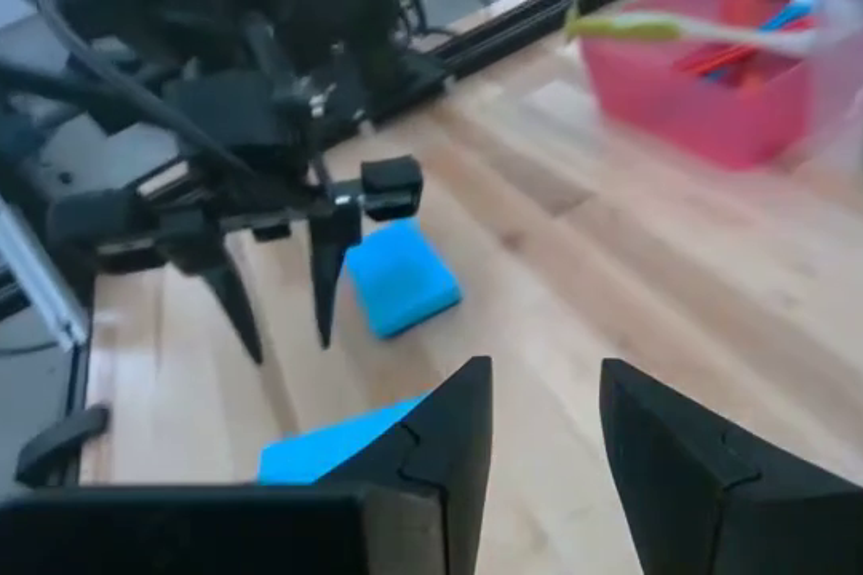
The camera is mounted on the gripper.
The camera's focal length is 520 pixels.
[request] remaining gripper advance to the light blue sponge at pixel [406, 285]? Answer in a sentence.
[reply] Along the tool axis, the light blue sponge at pixel [406, 285] sits beyond the tool tip by 24.6 cm.
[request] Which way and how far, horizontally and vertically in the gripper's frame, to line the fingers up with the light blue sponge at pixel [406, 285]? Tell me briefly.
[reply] It's 7.4 cm left and 6.7 cm down.
